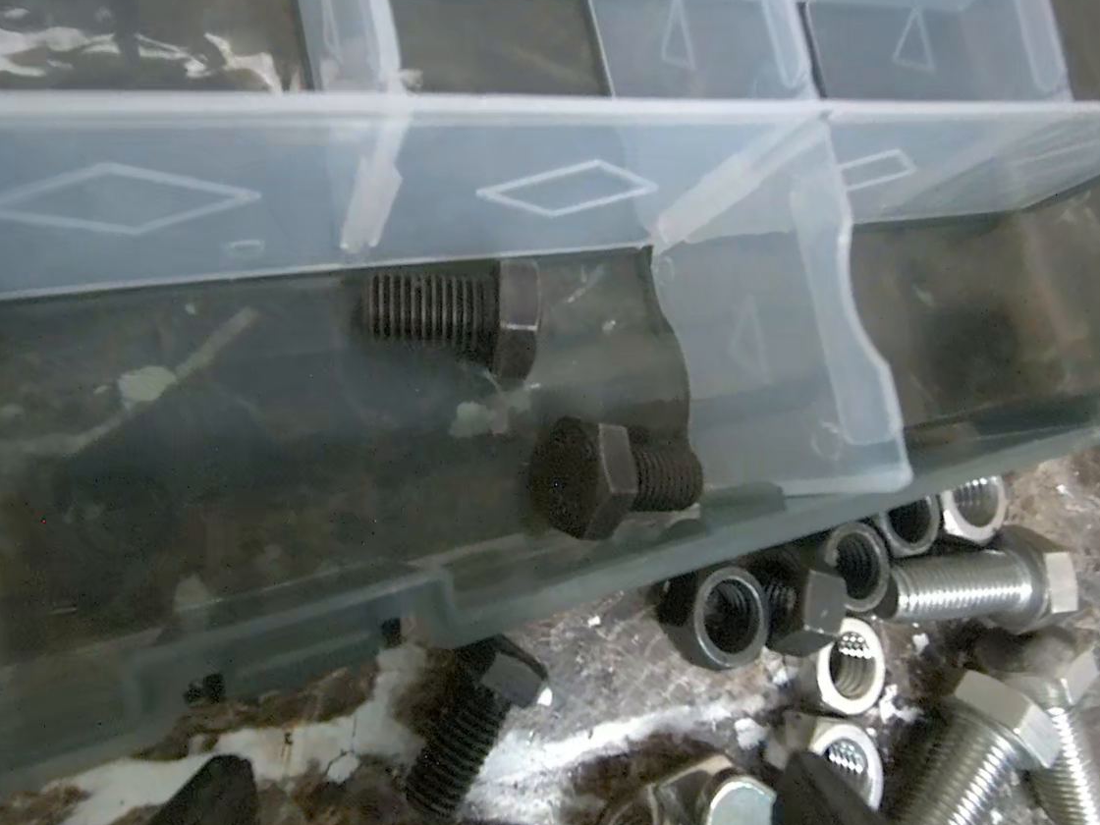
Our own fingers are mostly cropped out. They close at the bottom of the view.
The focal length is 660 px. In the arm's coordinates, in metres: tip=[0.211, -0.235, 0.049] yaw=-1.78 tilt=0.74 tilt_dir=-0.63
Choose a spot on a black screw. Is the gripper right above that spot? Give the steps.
Black screw: at (501, 681)
Going straight down, the gripper lands at: (440, 743)
Gap right in the picture ≈ 0.009 m
Gap up in the picture ≈ 0.011 m
Picture right, in the arm's axes = (cos(yaw), sin(yaw)) = (cos(-1.78), sin(-1.78)) = (-0.208, -0.978)
Picture up, in the arm's axes = (-sin(yaw), cos(yaw)) = (0.978, -0.208)
Move = gap right × picture right + gap up × picture up = 0.009 × (-0.208, -0.978) + 0.011 × (0.978, -0.208) = (0.009, -0.011) m
Goal = tip + move = (0.211, -0.235) + (0.009, -0.011) = (0.220, -0.246) m
Length of the move = √(0.009² + (-0.011)²) = 0.014 m
Lined up (within 0.02 m)? 0.014 < 0.02, so yes
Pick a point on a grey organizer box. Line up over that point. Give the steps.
Grey organizer box: at (88, 488)
Going straight down, the gripper lands at: (440, 743)
Gap right in the picture ≈ -0.063 m
Gap up in the picture ≈ 0.044 m
Picture right, in the arm's axes = (cos(yaw), sin(yaw)) = (cos(-1.78), sin(-1.78)) = (-0.208, -0.978)
Picture up, in the arm's axes = (-sin(yaw), cos(yaw)) = (0.978, -0.208)
Move = gap right × picture right + gap up × picture up = -0.063 × (-0.208, -0.978) + 0.044 × (0.978, -0.208) = (0.056, 0.052) m
Goal = tip + move = (0.211, -0.235) + (0.056, 0.052) = (0.267, -0.183) m
Length of the move = √(0.056² + 0.052²) = 0.076 m
Lined up before moving (within 0.02 m)? 0.076 ≥ 0.02, so no
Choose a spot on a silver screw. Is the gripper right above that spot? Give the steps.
Silver screw: at (1012, 586)
Going straight down, the gripper lands at: (440, 743)
Gap right in the picture ≈ 0.146 m
Gap up in the picture ≈ 0.025 m
Picture right, in the arm's axes = (cos(yaw), sin(yaw)) = (cos(-1.78), sin(-1.78)) = (-0.208, -0.978)
Picture up, in the arm's axes = (-sin(yaw), cos(yaw)) = (0.978, -0.208)
Move = gap right × picture right + gap up × picture up = 0.146 × (-0.208, -0.978) + 0.025 × (0.978, -0.208) = (-0.006, -0.148) m
Goal = tip + move = (0.211, -0.235) + (-0.006, -0.148) = (0.205, -0.383) m
Length of the move = √((-0.006)² + (-0.148)²) = 0.148 m
Lined up (within 0.02 m)? 0.148 ≥ 0.02, so no
